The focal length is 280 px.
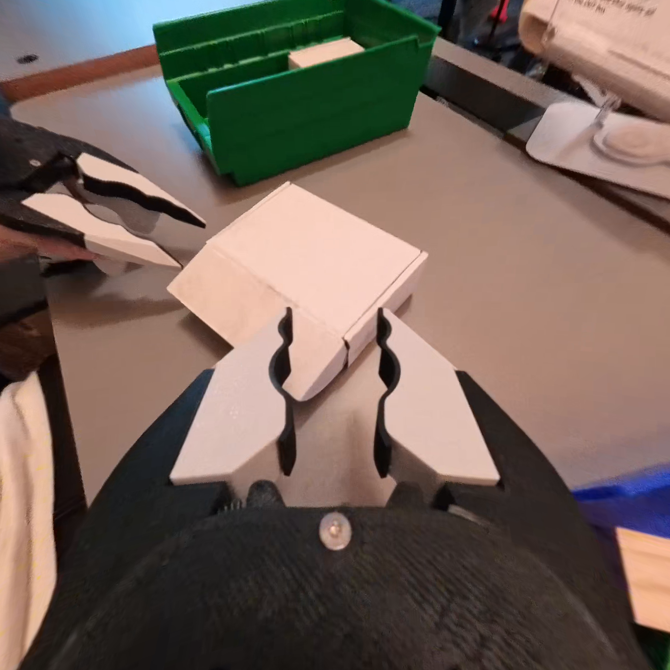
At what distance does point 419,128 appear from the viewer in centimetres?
41.0

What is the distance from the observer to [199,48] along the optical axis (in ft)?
1.231

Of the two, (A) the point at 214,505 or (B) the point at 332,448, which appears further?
(B) the point at 332,448

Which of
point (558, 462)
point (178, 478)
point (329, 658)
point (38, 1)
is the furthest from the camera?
point (38, 1)

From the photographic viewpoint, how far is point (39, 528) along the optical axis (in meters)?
0.231

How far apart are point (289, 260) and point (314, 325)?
0.065 m

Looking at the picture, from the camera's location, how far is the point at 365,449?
209mm

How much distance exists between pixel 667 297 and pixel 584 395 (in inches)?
5.78

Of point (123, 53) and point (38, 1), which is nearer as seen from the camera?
point (123, 53)

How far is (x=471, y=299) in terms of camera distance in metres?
0.269

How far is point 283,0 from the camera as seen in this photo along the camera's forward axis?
0.385m

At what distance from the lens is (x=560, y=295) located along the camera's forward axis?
26.9 cm

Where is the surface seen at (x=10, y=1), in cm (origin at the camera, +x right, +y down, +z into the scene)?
(-77.5, -79.5, 67.1)

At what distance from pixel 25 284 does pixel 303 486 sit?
402 mm

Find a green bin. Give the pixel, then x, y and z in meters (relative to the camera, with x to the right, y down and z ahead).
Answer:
(297, 101), at (-0.041, -0.252, 0.303)

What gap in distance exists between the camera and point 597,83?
0.283 meters

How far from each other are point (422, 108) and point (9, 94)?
687 millimetres

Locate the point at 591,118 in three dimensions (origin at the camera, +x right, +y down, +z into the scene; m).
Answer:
(0.369, -0.311, 0.404)
